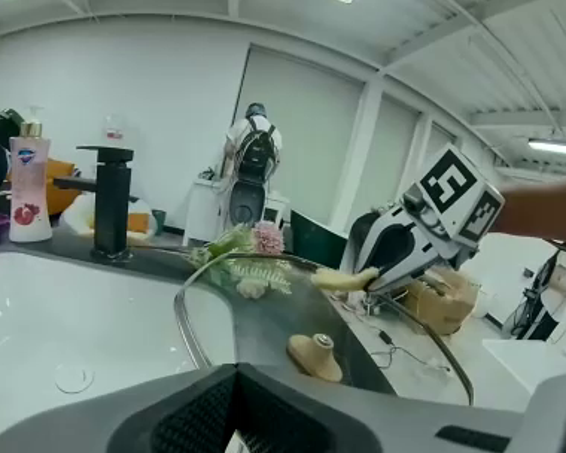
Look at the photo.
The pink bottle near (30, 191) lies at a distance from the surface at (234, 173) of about 176 cm.
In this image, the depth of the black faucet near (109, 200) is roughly 28 cm.
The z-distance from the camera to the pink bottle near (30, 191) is 23 cm.
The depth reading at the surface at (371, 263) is 31 cm.
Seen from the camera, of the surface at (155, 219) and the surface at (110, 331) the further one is the surface at (155, 219).
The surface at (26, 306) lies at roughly 14 cm from the camera.
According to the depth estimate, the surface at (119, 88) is 212 cm from the camera.
